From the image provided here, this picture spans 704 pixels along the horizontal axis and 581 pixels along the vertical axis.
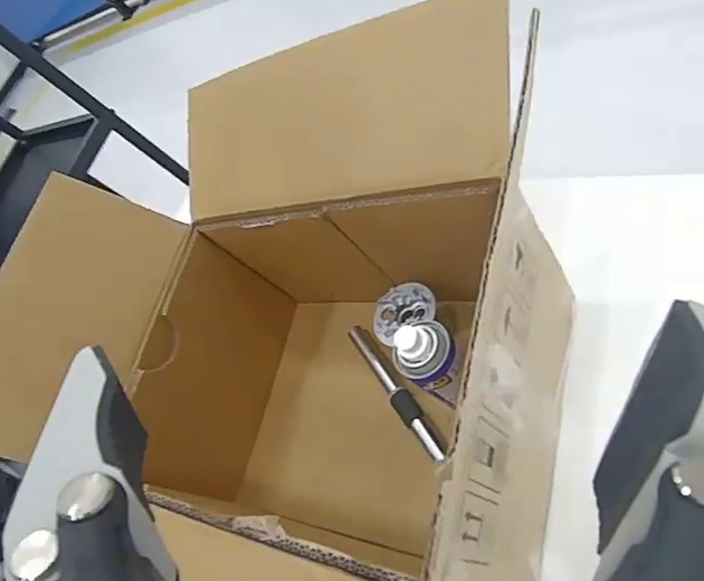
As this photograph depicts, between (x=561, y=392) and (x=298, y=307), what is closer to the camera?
(x=561, y=392)

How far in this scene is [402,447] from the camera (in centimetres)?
45.4

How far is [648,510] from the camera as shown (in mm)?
69

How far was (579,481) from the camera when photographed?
1.207 ft

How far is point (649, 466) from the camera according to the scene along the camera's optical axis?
76 millimetres

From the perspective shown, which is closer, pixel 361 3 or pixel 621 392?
pixel 621 392

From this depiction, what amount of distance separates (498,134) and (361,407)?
281 mm

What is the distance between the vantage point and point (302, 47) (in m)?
0.407

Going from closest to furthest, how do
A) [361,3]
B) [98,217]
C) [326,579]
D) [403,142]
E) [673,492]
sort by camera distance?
[673,492]
[326,579]
[403,142]
[98,217]
[361,3]

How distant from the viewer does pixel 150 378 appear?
46.1 centimetres

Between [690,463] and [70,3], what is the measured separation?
4.214m

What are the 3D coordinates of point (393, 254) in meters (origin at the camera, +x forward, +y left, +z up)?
(0.447, -0.032, 0.023)

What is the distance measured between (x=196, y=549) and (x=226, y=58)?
247.5 cm

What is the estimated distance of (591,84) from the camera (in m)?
1.296

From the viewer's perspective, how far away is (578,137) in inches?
49.15

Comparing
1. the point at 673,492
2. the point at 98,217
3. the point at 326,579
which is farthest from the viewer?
the point at 98,217

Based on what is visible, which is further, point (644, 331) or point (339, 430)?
point (339, 430)

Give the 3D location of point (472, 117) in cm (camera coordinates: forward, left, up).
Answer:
(32.9, -7.3, 10.3)

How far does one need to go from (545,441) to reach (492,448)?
10.1cm

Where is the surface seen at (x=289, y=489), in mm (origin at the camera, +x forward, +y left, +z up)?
(501, 59, -189)

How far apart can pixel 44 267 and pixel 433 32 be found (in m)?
0.352

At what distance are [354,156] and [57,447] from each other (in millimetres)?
316

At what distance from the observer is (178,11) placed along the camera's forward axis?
3073 millimetres
